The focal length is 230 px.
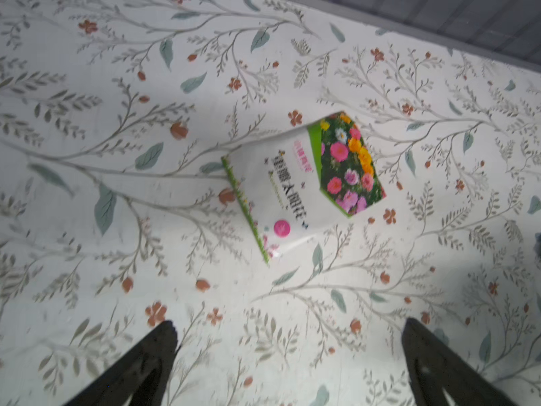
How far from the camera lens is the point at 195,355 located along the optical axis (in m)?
0.19

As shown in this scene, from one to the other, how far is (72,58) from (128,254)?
0.18 metres

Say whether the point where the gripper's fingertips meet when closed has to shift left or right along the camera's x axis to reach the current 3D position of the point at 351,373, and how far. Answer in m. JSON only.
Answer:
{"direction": "right", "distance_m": 0.067}

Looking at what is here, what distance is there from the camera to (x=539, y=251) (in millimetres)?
258

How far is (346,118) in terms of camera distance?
0.25 m

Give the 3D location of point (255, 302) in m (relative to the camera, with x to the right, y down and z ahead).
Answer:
(-0.012, 0.082, 0.201)

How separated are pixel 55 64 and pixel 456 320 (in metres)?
0.45

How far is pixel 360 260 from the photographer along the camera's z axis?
0.22 meters

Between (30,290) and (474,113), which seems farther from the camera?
(474,113)

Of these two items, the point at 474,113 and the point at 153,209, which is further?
the point at 474,113

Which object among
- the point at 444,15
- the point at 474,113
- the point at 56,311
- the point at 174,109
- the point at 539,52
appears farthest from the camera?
the point at 539,52

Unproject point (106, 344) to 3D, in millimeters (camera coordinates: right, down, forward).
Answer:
(-123, 100, 180)

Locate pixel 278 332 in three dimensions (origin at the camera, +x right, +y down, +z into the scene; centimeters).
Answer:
(0.7, 10.6, 19.8)

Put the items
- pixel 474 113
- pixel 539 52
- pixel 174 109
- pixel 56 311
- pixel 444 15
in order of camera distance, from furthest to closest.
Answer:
pixel 539 52
pixel 444 15
pixel 474 113
pixel 174 109
pixel 56 311

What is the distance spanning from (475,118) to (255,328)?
1.193ft

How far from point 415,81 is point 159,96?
11.88 inches

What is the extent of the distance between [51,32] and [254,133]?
20.2 centimetres

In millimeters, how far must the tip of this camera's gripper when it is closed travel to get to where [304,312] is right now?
120

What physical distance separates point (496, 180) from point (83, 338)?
1.486ft

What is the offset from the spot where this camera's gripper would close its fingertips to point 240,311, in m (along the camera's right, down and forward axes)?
(-0.032, 0.037, 0.102)

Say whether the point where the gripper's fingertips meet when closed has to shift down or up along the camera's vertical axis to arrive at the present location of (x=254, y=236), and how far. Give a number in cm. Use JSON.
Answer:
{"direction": "up", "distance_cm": 2.1}

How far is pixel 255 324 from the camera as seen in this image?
197 millimetres

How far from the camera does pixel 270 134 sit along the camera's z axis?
0.775 ft

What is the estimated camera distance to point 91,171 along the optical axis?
0.667ft

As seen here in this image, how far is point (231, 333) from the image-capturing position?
0.634 feet

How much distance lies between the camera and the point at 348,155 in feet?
0.78

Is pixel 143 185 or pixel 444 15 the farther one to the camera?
pixel 444 15
